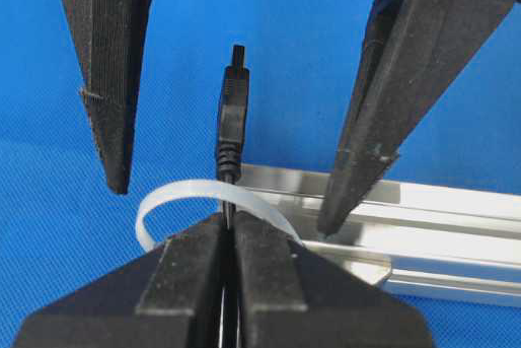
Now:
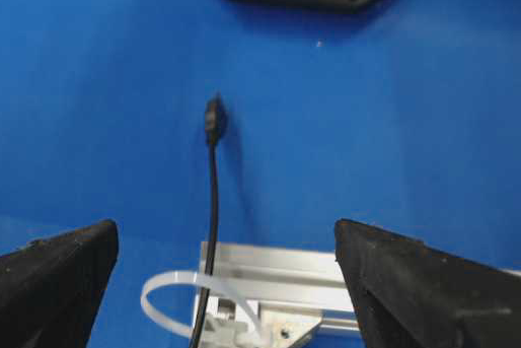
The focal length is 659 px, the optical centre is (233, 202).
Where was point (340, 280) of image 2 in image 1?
[416, 217]
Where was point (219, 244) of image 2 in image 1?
[247, 165]
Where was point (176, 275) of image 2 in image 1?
[190, 185]
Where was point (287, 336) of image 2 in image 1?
hidden
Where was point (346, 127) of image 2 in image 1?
hidden
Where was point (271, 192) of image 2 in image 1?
[312, 109]
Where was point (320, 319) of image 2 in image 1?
[388, 270]
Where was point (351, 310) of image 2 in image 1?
[433, 259]
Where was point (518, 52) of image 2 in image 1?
out of view
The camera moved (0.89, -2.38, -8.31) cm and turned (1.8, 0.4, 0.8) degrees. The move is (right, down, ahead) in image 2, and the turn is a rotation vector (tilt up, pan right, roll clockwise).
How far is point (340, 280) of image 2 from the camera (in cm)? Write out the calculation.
Same point in image 1: (416, 217)
Lens distortion: small
Corrected for the turn = (416, 217) rotated by (-1.8, -0.4, -0.8) degrees = (412, 235)
Shift in x = 412 - 340 = 72 px
Pixels from centre = 412 - 233 = 179 px
Depth = (focal length * move right - pixels from centre * move ahead) / shift = (659 * 0.89 - 179 * (-8.31)) / 72 = (586.51 - (-1487.49)) / 72 = 2074 / 72 = 28.8 cm
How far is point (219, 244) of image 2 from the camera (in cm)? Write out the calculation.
Same point in image 1: (247, 165)
Lens distortion: small
Corrected for the turn = (247, 165) rotated by (-1.8, -0.4, -0.8) degrees = (242, 186)
Shift in y = 186 - 244 = -58 px
Pixels from centre = 186 - 202 = -16 px
Depth = (focal length * move down - pixels from centre * move ahead) / shift = (659 * (-2.38) - (-16) * (-8.31)) / (-58) = (-1568.42 - 132.96) / (-58) = -1701.38 / (-58) = 29.3 cm
